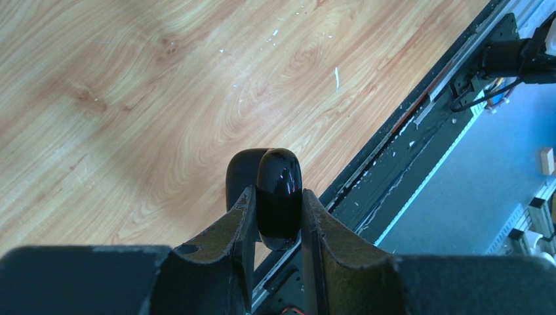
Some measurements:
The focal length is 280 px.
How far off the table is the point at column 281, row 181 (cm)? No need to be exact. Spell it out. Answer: twenty-one centimetres
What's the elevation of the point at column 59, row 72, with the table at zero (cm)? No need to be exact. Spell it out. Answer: zero centimetres
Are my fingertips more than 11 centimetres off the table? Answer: yes
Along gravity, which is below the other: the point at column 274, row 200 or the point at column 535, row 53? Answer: the point at column 535, row 53
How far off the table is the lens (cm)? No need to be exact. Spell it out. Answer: thirty-three centimetres
